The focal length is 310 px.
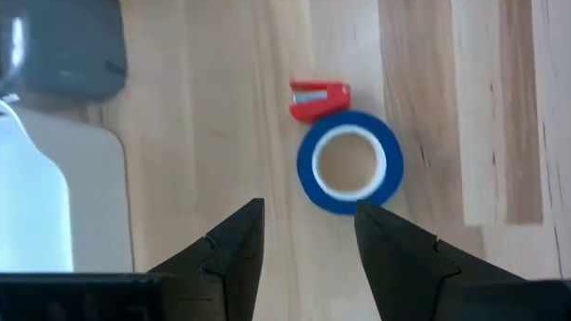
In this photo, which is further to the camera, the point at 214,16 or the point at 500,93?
the point at 214,16

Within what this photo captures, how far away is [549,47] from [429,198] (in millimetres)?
117

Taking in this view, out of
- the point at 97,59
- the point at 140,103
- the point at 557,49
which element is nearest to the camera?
the point at 557,49

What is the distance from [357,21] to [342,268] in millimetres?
170

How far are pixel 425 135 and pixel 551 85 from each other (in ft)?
0.257

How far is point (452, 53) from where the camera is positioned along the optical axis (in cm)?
19.7

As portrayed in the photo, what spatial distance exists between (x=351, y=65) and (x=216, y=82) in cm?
9.8

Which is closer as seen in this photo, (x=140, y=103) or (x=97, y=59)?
(x=97, y=59)

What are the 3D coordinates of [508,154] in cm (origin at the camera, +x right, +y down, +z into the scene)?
(14.0, -0.4, 19.0)

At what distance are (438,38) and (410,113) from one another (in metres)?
0.051

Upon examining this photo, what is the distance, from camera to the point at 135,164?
23.6 centimetres

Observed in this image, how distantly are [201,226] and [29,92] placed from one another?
0.133 m

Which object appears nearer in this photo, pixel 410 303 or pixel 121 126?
pixel 410 303

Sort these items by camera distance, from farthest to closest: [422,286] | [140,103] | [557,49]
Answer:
[140,103] > [557,49] > [422,286]

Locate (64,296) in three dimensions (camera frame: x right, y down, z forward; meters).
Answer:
(-0.025, 0.016, 0.034)

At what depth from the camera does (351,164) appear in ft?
0.682

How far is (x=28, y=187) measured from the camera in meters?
0.248

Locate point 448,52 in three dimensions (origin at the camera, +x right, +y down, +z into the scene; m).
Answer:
(0.105, -0.070, 0.197)

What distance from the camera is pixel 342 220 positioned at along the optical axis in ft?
0.684

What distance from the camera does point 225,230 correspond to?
7.9cm

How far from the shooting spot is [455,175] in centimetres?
19.6

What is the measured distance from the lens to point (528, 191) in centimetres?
18.8

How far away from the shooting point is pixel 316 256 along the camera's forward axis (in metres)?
0.212
